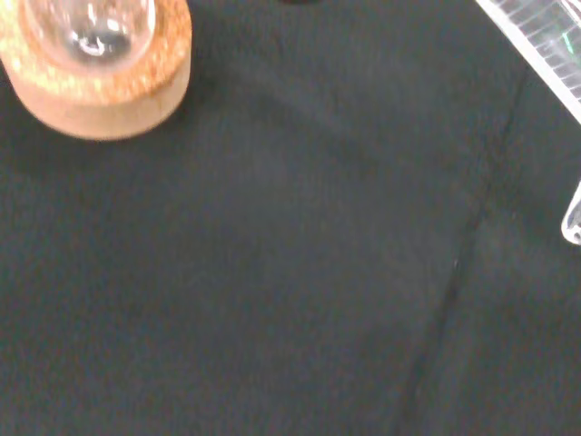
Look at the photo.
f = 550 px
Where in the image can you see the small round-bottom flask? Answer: (86, 27)
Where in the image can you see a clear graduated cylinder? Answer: Not in view.
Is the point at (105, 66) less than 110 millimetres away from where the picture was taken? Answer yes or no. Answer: No.
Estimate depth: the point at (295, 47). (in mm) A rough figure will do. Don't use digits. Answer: Two hundred eighty-five millimetres.
